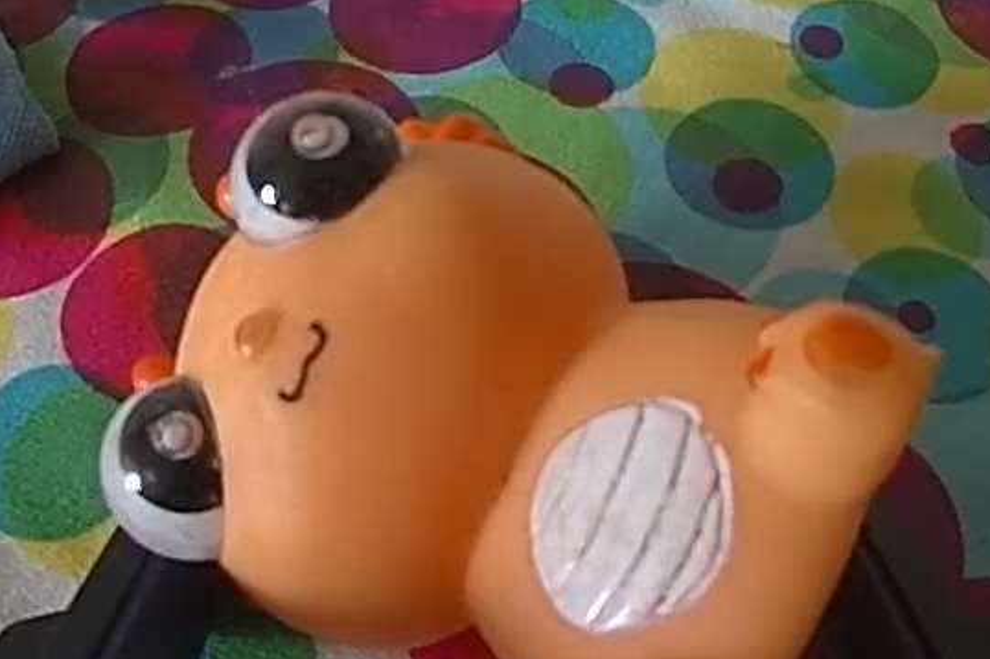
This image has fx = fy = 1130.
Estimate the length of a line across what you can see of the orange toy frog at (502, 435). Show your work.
Physical span ~ 4.3 cm
Edge pixels: (401, 645), (604, 228)
Apparent span = sqrt((604 - 401)**2 + (645 - 228)**2) = 464 px
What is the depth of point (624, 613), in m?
0.082
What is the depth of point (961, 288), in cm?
14.8
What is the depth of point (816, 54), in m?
0.176
